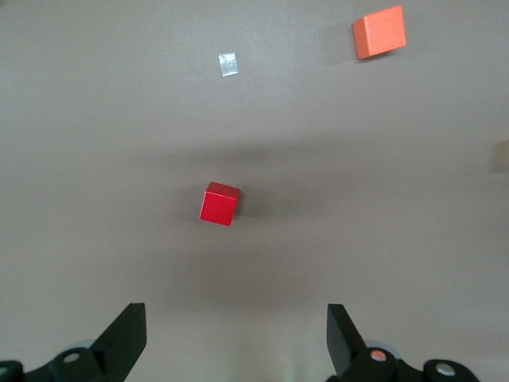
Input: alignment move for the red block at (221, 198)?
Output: To point right at the red block at (221, 198), I need to shift 4.3 centimetres to the left and 3.0 centimetres up.
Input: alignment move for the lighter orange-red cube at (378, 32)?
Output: To point right at the lighter orange-red cube at (378, 32), I need to shift 16.7 centimetres to the right and 25.0 centimetres up.
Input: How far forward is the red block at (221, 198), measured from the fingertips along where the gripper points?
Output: The along-axis distance from the fingertips to the red block at (221, 198) works out to 30.1 centimetres.
